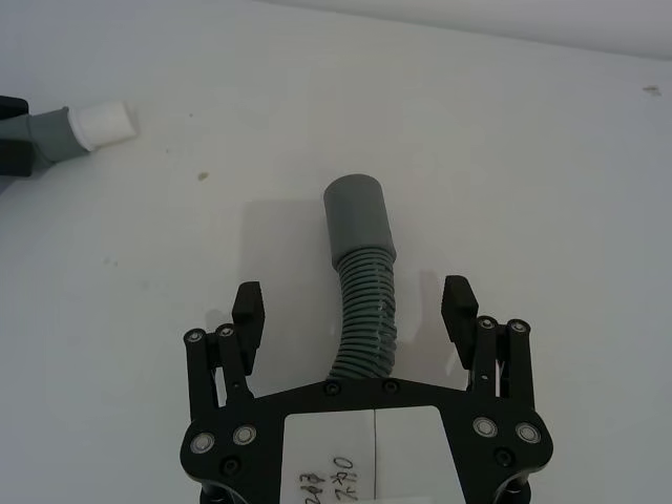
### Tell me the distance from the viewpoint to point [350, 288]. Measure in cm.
15.2 centimetres

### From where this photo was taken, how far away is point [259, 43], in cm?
25.0 centimetres

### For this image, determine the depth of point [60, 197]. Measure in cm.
19.8 centimetres

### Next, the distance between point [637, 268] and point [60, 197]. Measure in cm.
27.3 centimetres

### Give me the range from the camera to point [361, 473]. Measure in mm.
95 millimetres

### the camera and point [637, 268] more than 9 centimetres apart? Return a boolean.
True

